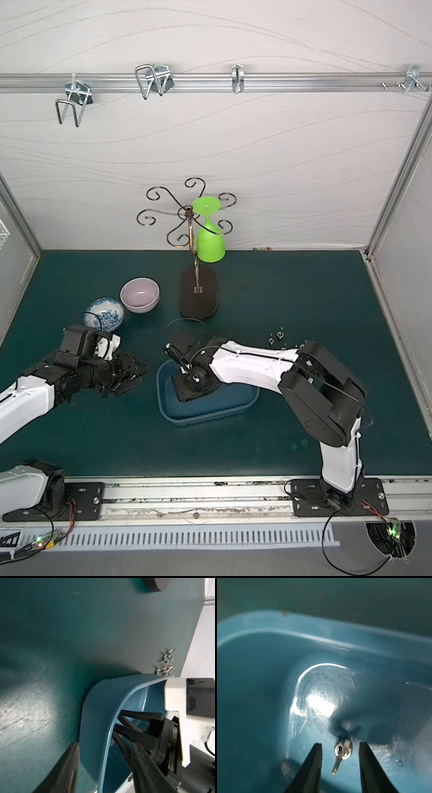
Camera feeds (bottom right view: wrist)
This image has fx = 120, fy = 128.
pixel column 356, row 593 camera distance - 9 centimetres.
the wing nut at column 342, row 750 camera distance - 11 centimetres.
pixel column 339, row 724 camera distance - 11 centimetres.
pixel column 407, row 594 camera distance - 8 centimetres.
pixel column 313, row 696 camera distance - 11 centimetres.
